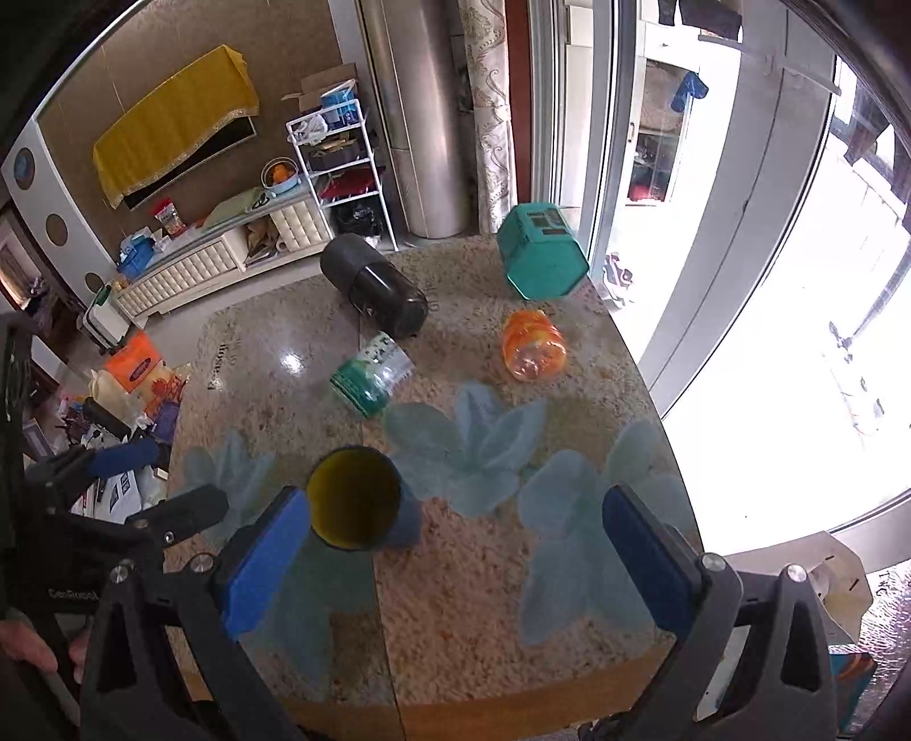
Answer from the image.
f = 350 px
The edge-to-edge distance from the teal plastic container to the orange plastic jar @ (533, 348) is 69 millimetres.
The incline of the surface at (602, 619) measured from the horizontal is 0 degrees.
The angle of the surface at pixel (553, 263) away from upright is 0 degrees.
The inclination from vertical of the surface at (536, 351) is 10 degrees.
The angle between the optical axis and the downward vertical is 34 degrees.
